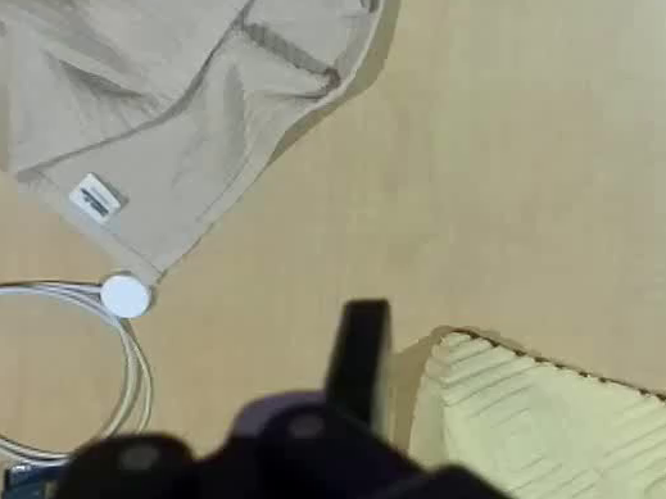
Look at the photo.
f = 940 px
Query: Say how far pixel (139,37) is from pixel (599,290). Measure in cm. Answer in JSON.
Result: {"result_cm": 29.5}
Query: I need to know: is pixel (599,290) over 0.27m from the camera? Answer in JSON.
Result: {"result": true}
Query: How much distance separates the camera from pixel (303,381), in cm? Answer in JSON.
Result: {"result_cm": 59.4}
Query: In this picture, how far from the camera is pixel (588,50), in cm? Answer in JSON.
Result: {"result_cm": 50.1}
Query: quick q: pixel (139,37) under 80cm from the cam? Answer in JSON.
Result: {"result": true}
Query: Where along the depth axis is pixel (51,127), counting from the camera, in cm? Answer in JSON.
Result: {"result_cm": 53.9}
